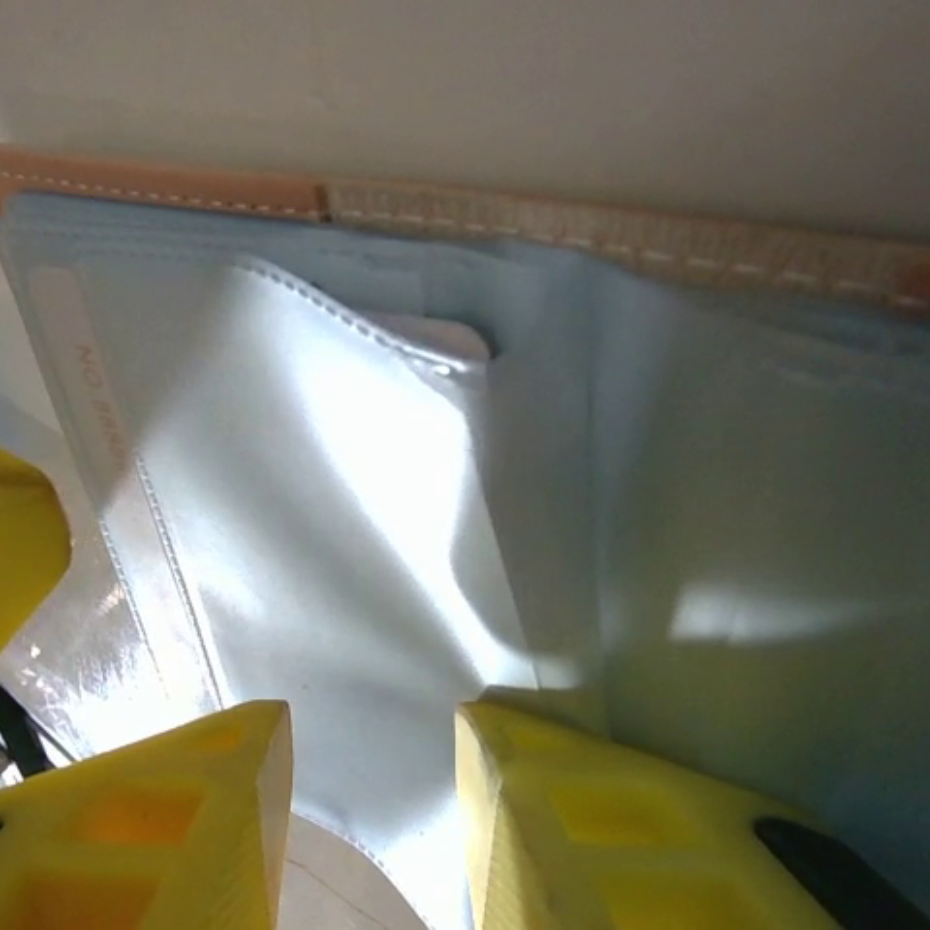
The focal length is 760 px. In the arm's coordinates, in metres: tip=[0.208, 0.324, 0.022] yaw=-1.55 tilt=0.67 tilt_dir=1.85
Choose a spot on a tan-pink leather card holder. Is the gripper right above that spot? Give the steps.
Tan-pink leather card holder: at (140, 194)
Going straight down, the gripper lands at: (415, 697)
Error right in the image ≈ -0.038 m
Error up in the image ≈ 0.058 m
Image right, in the arm's axes = (cos(yaw), sin(yaw)) = (cos(-1.55), sin(-1.55)) = (0.021, -1.000)
Image up, in the arm's axes = (-sin(yaw), cos(yaw)) = (1.000, 0.021)
Move = error right × image right + error up × image up = -0.038 × (0.021, -1.000) + 0.058 × (1.000, 0.021) = (0.057, 0.039) m
Goal = tip + move = (0.208, 0.324) + (0.057, 0.039) = (0.265, 0.363) m
Length of the move = √(0.057² + 0.039²) = 0.069 m
Lined up (within 0.02 m)? 0.069 ≥ 0.02, so no
